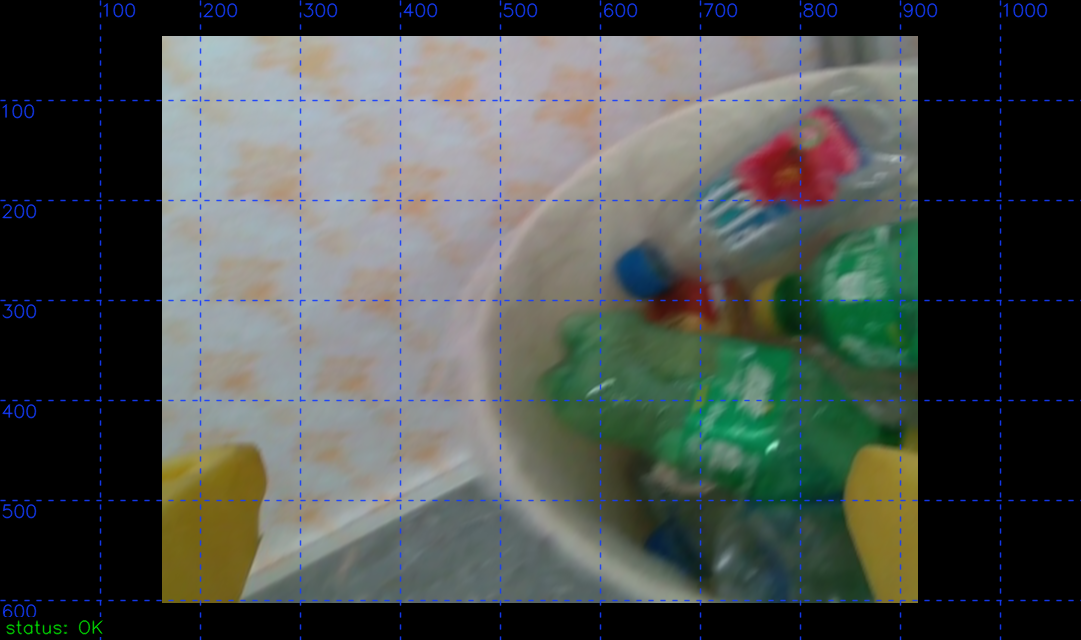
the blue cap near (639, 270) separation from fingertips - 25.2 cm
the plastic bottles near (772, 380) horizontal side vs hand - Right
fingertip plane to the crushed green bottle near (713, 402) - 11.2 cm
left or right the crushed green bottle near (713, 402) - Right
